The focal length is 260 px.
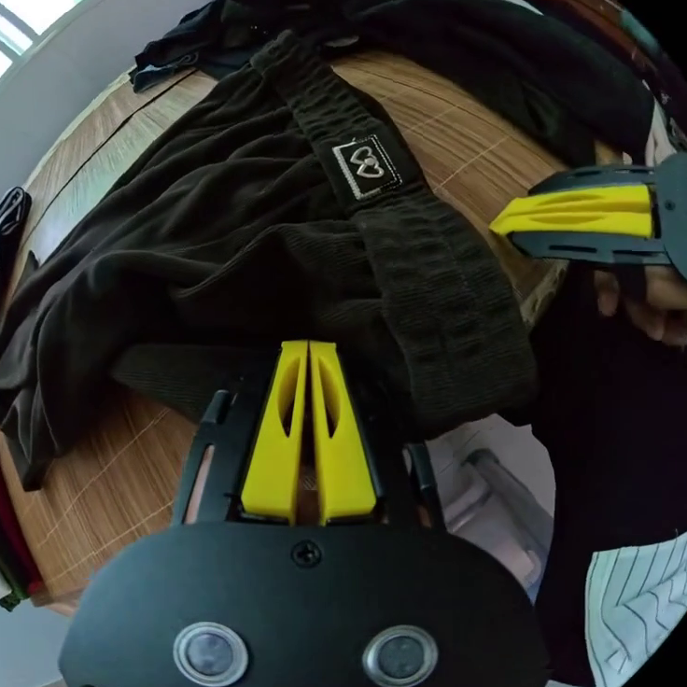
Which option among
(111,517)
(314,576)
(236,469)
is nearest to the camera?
(314,576)

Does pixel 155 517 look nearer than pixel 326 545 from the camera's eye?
No

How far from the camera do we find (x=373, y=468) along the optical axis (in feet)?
0.233

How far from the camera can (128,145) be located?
316mm

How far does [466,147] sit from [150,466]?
46.0cm

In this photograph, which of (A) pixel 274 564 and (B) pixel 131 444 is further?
(B) pixel 131 444

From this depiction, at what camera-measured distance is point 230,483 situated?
6.0 centimetres

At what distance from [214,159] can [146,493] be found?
0.346 metres

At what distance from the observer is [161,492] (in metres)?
0.182

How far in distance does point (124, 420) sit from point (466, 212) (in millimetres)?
386

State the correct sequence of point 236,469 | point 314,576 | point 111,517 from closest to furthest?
point 314,576 < point 236,469 < point 111,517

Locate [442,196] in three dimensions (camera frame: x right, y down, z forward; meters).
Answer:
(0.095, -0.134, 0.214)

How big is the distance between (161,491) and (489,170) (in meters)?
0.453

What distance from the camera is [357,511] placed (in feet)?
0.199

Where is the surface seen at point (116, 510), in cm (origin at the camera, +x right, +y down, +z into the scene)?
(-24.2, 18.5, 17.9)

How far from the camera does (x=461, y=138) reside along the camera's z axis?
0.747 feet

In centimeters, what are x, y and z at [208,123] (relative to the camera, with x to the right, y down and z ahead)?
(-15.1, -26.8, 22.1)

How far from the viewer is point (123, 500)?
0.181 meters

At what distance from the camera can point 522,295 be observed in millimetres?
185

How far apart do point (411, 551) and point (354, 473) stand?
0.091 feet

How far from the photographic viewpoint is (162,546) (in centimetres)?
3.8

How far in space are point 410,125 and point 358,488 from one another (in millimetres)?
346

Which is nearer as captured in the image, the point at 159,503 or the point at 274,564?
the point at 274,564
